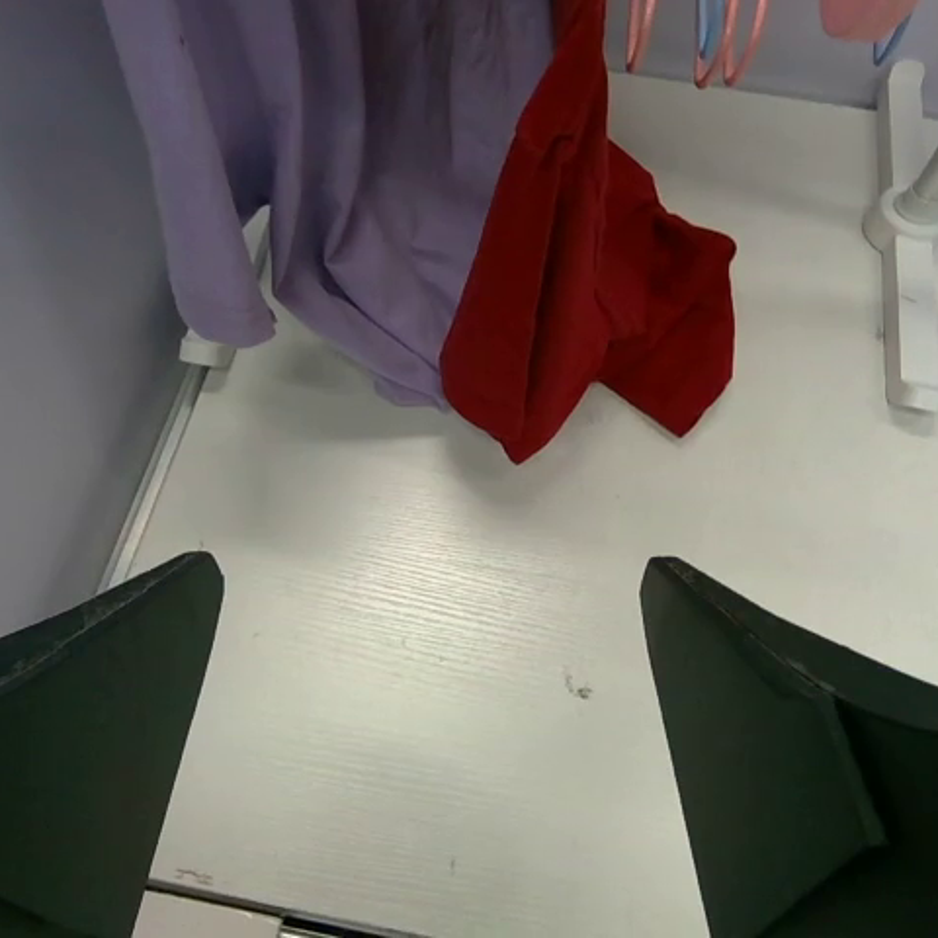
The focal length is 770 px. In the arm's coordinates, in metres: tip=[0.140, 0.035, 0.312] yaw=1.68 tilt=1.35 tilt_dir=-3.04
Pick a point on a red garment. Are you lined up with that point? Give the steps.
Red garment: pixel (591, 303)
Where the gripper would land if lowered straight down: (435, 763)
Gap right in the image ≈ 0.077 m
Gap up in the image ≈ 0.205 m
Image right, in the arm's axes = (cos(yaw), sin(yaw)) = (cos(1.68), sin(1.68)) = (-0.109, 0.994)
Image up, in the arm's axes = (-sin(yaw), cos(yaw)) = (-0.994, -0.109)
Move = gap right × image right + gap up × image up = 0.077 × (-0.109, 0.994) + 0.205 × (-0.994, -0.109) = (-0.212, 0.054) m
Target = tip + move = (0.140, 0.035) + (-0.212, 0.054) = (-0.072, 0.089) m
Distance to move = √((-0.212)² + 0.054²) = 0.219 m
Lined up (within 0.02 m)? 0.219 ≥ 0.02, so no
